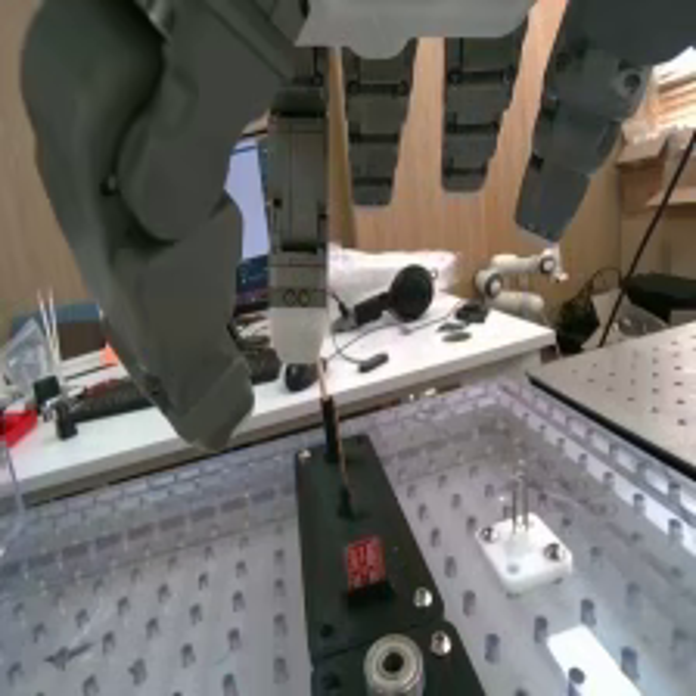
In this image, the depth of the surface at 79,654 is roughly 23.5 cm.
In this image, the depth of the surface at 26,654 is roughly 24.2 cm.
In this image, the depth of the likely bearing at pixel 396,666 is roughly 17.1 cm.
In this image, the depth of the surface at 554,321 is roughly 291.8 cm.
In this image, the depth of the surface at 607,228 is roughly 291.2 cm.
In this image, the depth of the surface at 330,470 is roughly 34.0 cm.
